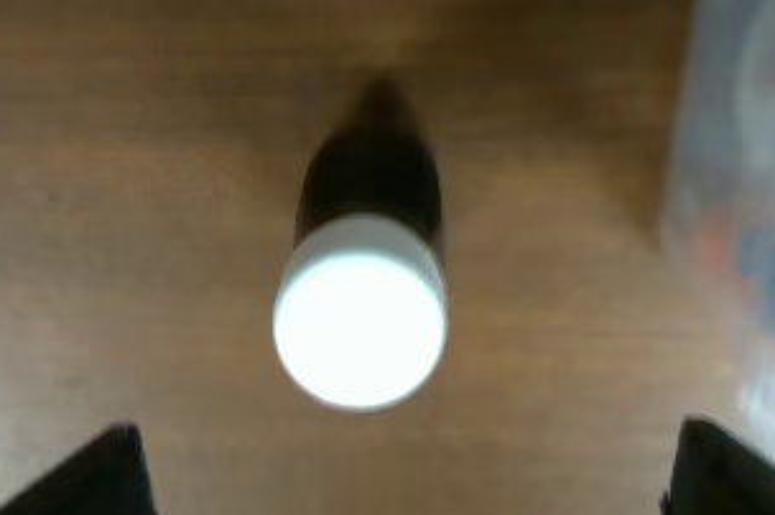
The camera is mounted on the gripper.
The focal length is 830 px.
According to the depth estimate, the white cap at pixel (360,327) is 140 millimeters from the camera.
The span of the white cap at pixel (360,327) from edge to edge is 28 millimeters.
